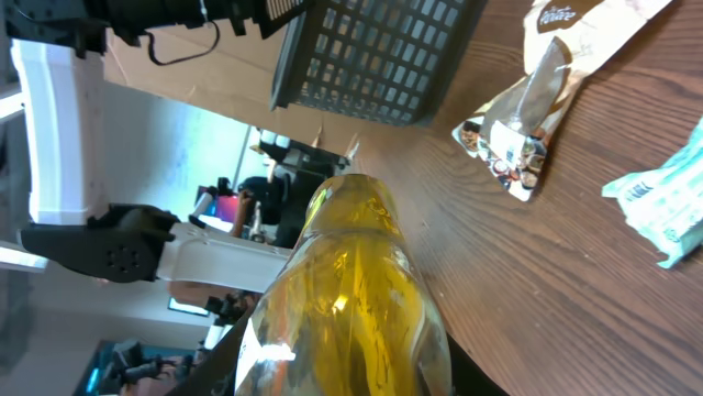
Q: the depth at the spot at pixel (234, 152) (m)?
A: 4.480 meters.
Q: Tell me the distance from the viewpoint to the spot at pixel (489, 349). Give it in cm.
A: 38.7 centimeters.
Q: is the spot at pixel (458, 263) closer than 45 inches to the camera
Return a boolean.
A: True
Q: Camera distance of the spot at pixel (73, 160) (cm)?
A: 36.1 centimeters.
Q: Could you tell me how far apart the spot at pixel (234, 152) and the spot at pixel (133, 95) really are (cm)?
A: 125.3 centimeters.
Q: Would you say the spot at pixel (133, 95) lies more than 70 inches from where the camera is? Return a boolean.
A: True
